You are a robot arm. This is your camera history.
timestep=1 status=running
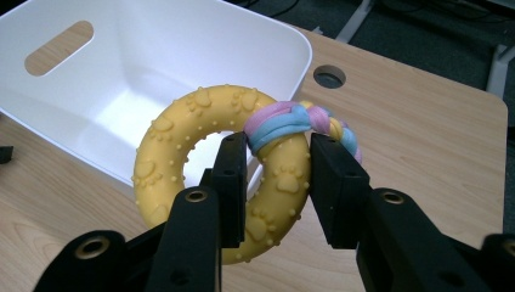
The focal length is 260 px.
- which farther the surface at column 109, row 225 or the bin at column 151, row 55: bin at column 151, row 55
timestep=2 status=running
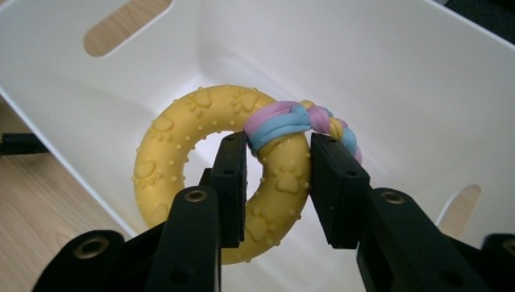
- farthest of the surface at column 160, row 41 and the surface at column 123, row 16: surface at column 123, row 16
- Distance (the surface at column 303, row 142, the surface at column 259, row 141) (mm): 16
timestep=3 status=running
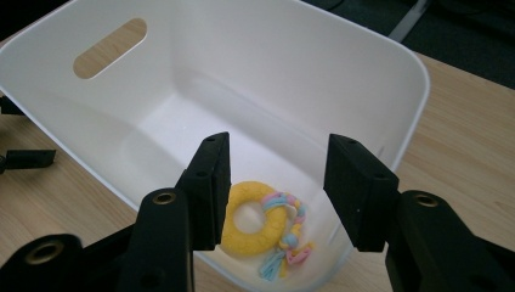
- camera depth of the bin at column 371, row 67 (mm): 202
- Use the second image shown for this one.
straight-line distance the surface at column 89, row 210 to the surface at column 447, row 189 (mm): 335
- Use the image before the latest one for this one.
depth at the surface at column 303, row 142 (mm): 98
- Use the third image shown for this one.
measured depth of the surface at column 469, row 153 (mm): 303
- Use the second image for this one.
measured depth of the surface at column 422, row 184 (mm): 246
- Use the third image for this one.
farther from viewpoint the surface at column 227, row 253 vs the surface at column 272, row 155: surface at column 272, row 155
